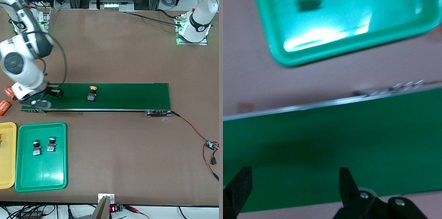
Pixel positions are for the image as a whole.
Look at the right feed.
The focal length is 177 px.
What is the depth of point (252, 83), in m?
0.295
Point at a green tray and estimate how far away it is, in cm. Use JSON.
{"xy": [343, 31], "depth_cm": 27.1}
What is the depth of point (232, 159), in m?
0.249
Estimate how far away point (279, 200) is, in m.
0.261
